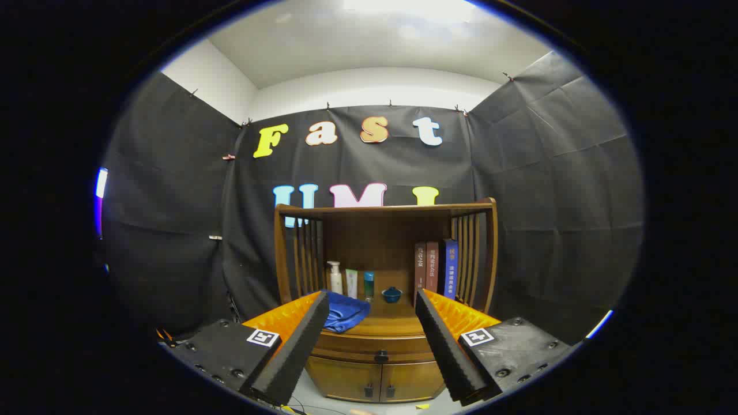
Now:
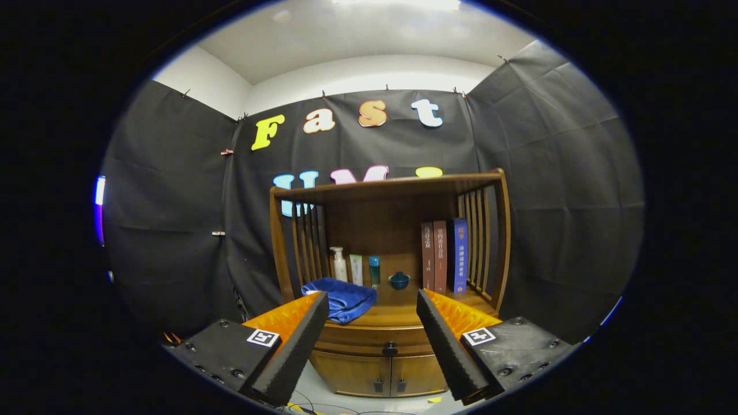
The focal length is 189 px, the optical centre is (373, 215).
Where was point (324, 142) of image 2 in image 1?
[325, 155]
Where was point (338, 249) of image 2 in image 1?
[335, 263]
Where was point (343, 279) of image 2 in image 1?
[339, 291]
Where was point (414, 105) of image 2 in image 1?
[415, 122]
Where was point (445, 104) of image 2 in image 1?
[446, 122]
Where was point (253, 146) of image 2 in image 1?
[256, 154]
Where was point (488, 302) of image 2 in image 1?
hidden
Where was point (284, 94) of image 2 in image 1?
[289, 102]
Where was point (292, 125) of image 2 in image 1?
[295, 135]
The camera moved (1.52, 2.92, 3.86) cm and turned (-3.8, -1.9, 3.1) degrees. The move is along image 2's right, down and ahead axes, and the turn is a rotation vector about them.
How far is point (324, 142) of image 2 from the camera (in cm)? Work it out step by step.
Match in image 1: (325, 155)
Lens distortion: too large to triangulate
Depth ≈ 117.0 cm
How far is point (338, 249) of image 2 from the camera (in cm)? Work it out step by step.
Match in image 1: (335, 263)
Lens distortion: too large to triangulate
Depth ≈ 65.3 cm
